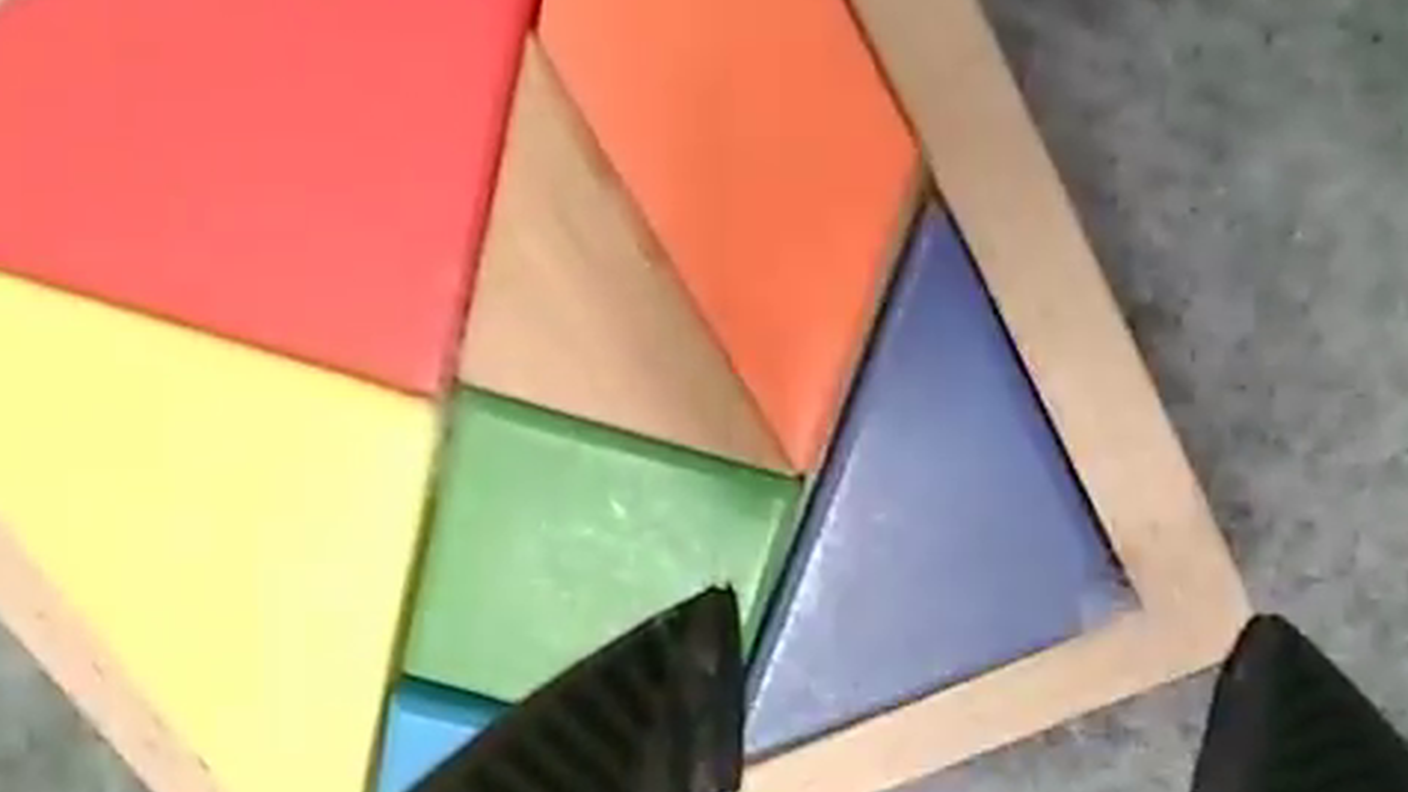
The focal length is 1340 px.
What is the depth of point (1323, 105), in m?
0.126
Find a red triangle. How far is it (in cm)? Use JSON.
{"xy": [265, 66], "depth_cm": 12.7}
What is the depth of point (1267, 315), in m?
0.135
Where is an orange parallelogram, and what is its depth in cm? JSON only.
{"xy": [739, 66], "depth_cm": 12.4}
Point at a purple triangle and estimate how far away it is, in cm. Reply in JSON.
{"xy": [932, 511], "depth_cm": 14.5}
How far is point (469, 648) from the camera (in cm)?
15.5
